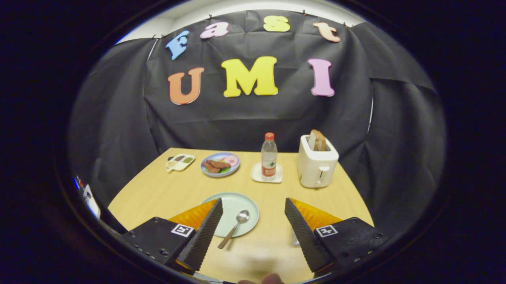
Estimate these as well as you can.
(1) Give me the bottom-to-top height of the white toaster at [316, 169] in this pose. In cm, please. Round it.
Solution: 17
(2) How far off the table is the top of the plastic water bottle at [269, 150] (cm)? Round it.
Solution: 23
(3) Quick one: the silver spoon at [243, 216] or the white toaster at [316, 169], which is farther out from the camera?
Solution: white toaster
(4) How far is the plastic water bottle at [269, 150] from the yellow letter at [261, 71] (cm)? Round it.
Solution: 58
